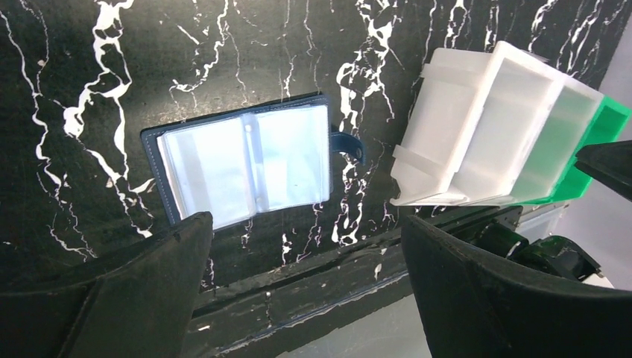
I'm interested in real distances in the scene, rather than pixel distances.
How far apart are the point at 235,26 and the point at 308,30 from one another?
0.201 feet

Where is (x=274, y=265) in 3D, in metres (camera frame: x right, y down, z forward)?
(-0.039, 0.092, 0.357)

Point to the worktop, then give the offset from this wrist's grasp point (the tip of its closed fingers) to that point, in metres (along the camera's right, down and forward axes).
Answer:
(89, 67), offset (-0.140, -0.091, 0.056)

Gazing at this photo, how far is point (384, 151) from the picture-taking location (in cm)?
36.4

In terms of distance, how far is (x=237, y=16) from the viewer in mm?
234

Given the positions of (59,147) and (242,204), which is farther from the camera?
(242,204)

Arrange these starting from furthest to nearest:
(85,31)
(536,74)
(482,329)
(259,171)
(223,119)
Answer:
(536,74) > (259,171) > (223,119) > (85,31) > (482,329)

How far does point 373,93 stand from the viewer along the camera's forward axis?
12.71 inches

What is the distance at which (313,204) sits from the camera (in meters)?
0.347

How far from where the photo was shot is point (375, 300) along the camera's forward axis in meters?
0.484

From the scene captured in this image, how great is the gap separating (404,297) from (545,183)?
0.267 m

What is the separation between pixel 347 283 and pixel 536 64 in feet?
1.076

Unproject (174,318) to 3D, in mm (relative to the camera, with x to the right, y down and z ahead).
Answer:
(-47, 47, 111)

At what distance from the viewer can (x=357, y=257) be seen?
16.77 inches

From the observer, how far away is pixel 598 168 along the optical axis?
0.976 feet

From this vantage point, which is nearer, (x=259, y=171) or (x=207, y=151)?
(x=207, y=151)

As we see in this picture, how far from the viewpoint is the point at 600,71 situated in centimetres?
52.8

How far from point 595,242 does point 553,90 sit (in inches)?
20.31
